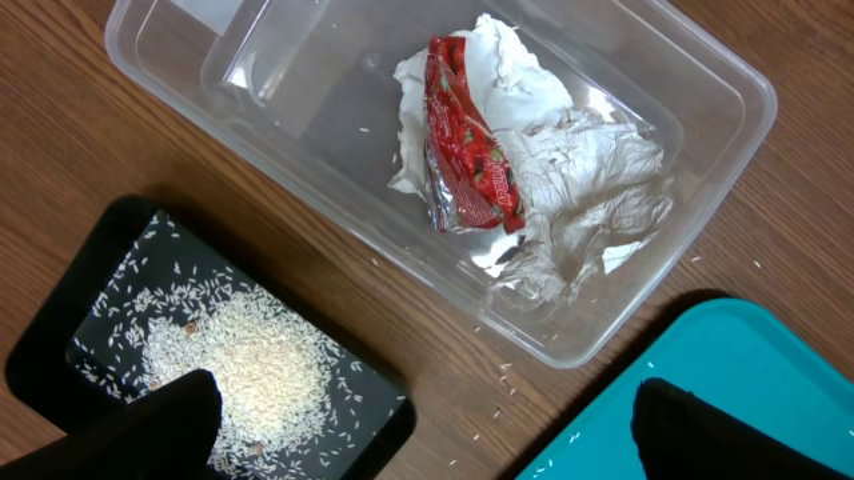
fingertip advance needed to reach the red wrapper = 193 millimetres
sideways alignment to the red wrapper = 31 millimetres to the right
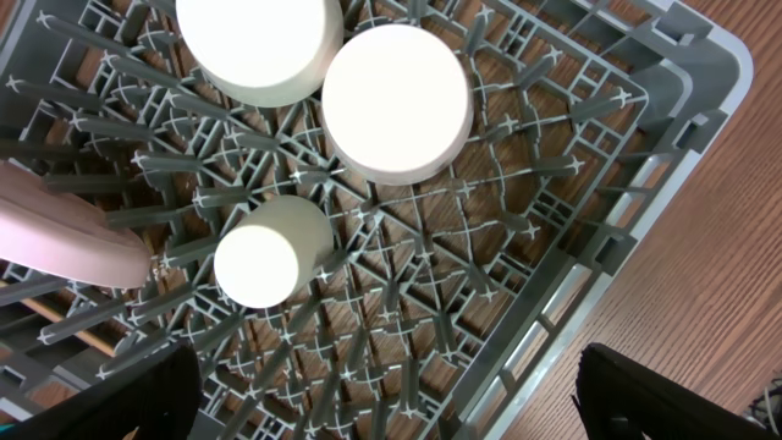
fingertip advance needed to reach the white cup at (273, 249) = 153 millimetres
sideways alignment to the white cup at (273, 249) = 75 millimetres to the left
